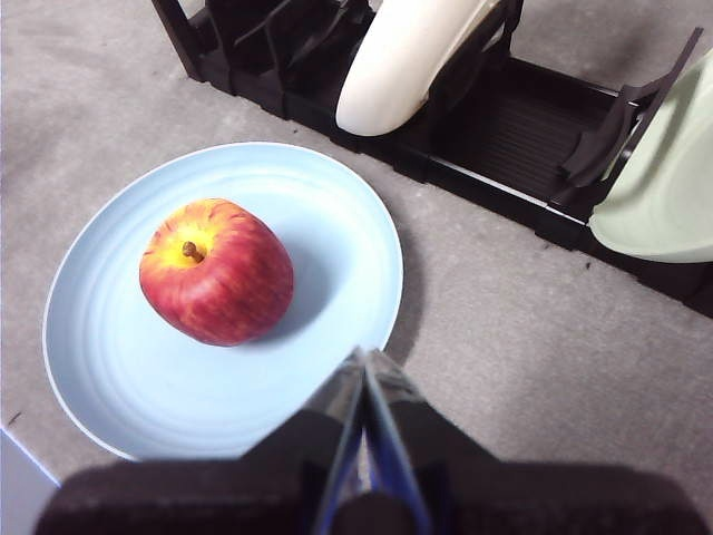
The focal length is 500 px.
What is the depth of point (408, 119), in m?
0.288
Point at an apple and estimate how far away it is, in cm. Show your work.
Location: (216, 268)
Opposite edges: (155, 232), (281, 316)
Apparent size = sqrt((281 - 155)^2 + (316 - 232)^2) = 151 px
Real size ≈ 7.5 cm
Distance from the camera = focal length * real size / apparent size = 500 * 7.5 / 151 = 24.8 cm
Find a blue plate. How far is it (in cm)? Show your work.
Location: (152, 392)
Opposite edges: (66, 409), (365, 184)
Apparent size = sqrt((365 - 66)^2 + (409 - 184)^2) = 374 px
Real size ≈ 19.8 cm
Distance from the camera = focal length * real size / apparent size = 500 * 19.8 / 374 = 26.5 cm
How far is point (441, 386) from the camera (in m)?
0.261
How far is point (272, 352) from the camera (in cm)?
27.6
